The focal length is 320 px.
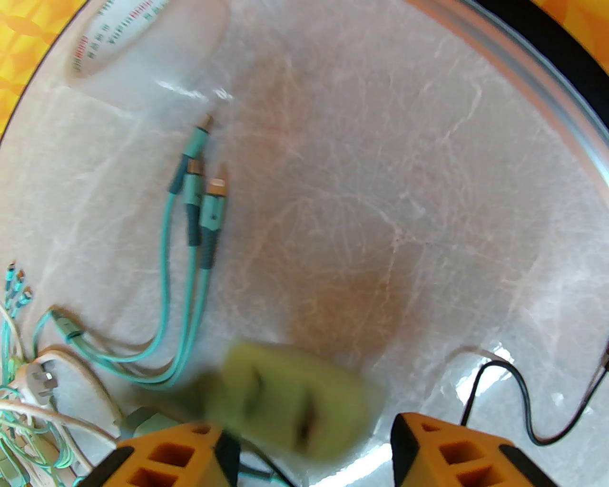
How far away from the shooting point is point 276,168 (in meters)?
0.127

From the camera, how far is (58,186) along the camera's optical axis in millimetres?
166

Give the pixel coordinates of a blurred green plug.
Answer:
(290,395)

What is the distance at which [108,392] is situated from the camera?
159 millimetres

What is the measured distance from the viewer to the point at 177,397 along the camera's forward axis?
145 millimetres

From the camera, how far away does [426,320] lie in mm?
116

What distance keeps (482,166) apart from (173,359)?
0.537 ft

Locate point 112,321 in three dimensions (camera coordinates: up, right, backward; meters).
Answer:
(-0.035, -0.109, -0.153)

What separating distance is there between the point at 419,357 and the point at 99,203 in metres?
0.183

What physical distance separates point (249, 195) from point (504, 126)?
113 mm

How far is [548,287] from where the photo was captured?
102 millimetres

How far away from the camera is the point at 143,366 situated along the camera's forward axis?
0.489ft

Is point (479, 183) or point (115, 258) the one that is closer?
point (479, 183)

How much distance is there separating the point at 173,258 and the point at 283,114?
0.267ft

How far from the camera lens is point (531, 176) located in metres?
0.102

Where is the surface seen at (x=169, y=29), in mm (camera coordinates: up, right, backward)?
(100, -59, -99)
